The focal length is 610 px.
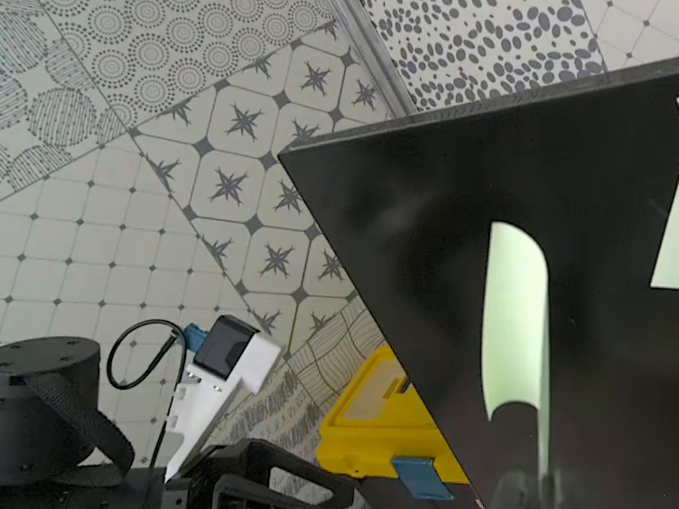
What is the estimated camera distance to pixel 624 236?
262mm

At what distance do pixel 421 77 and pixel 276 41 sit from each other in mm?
208

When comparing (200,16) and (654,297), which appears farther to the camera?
(200,16)

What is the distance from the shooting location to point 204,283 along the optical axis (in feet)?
2.89

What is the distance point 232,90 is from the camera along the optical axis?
2.877 ft

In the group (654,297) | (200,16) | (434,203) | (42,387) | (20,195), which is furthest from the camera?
(200,16)

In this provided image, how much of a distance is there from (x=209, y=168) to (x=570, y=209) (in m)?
0.66

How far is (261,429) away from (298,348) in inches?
4.09

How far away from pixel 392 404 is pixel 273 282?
23.0 centimetres

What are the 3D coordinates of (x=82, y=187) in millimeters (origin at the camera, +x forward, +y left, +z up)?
(814, 274, 80)

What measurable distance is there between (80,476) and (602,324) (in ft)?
1.07

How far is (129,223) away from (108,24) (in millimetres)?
221

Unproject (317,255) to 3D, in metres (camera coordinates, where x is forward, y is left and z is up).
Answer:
(0.949, 0.022, 0.002)

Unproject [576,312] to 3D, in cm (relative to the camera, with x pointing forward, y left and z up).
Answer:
(31.6, -12.7, -3.1)

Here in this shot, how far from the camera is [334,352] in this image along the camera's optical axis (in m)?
0.97

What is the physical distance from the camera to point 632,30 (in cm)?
55.4

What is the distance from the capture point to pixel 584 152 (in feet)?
0.82

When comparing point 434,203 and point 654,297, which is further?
point 434,203

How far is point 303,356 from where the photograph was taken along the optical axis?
37.45 inches

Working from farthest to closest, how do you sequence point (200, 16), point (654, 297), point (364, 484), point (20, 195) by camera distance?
point (364, 484), point (200, 16), point (20, 195), point (654, 297)

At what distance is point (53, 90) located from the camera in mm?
793

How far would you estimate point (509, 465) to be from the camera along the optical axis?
47.6 cm

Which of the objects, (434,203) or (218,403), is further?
(218,403)
